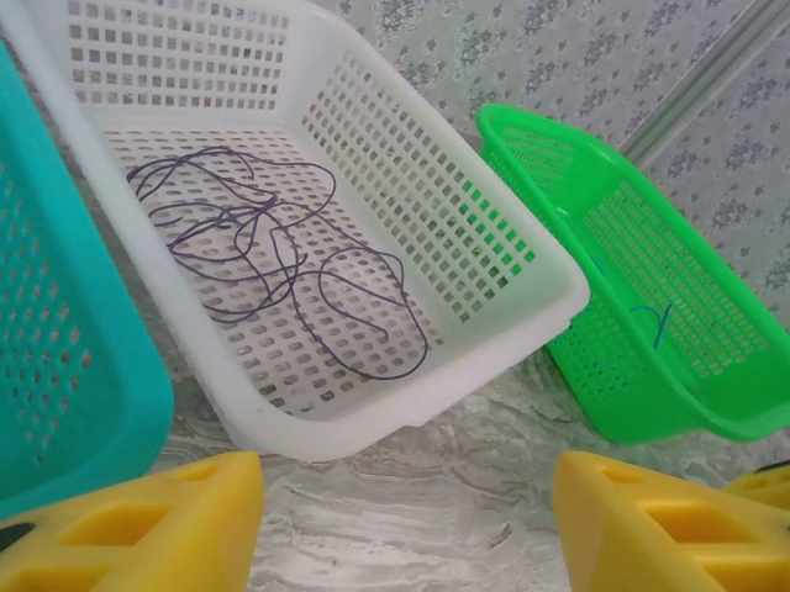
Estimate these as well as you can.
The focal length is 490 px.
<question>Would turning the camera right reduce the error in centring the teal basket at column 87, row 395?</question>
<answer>No</answer>
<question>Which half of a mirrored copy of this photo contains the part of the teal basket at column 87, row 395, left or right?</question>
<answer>Right</answer>
